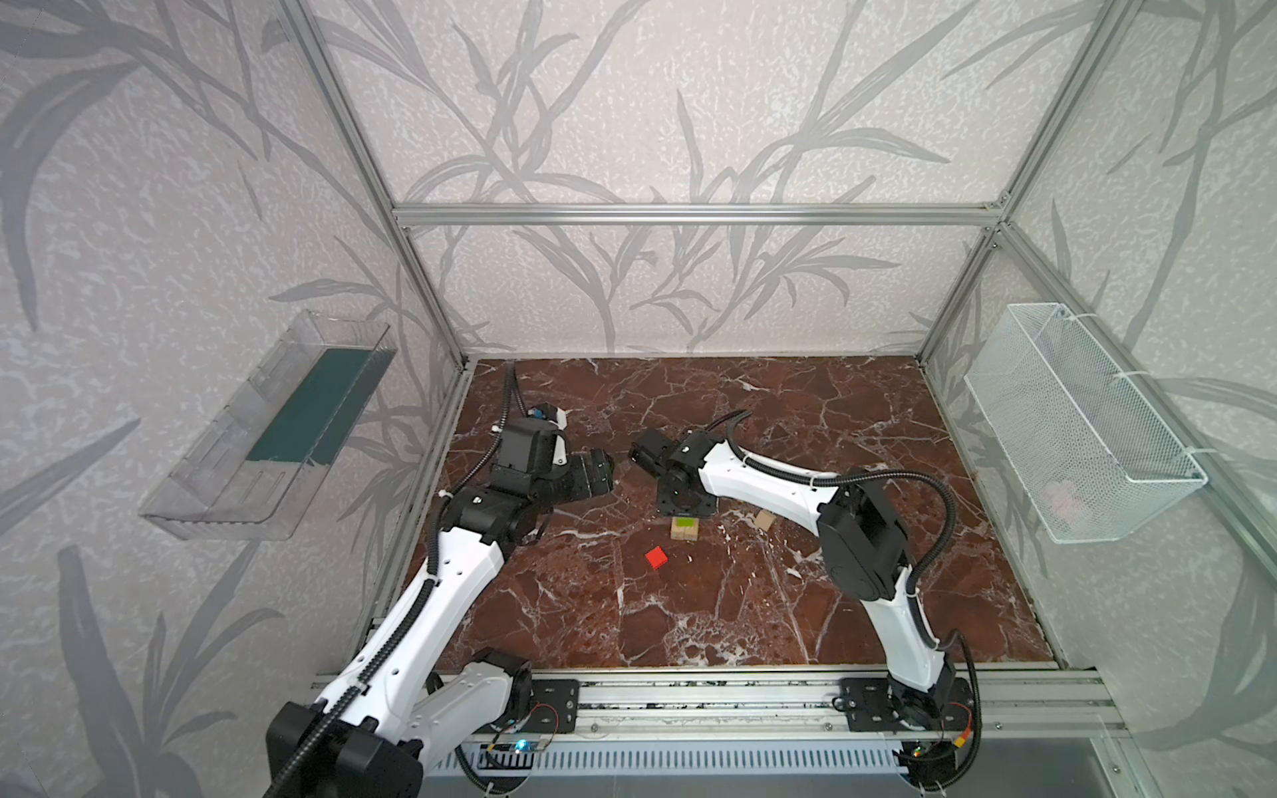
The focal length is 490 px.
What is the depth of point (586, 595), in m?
0.866
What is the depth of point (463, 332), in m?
1.215
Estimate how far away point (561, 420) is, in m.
0.728
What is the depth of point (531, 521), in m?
0.574
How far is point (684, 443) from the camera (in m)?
0.692
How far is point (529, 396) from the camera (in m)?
1.162
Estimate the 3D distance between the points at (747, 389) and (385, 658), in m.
0.907
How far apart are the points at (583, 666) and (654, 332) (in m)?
0.751
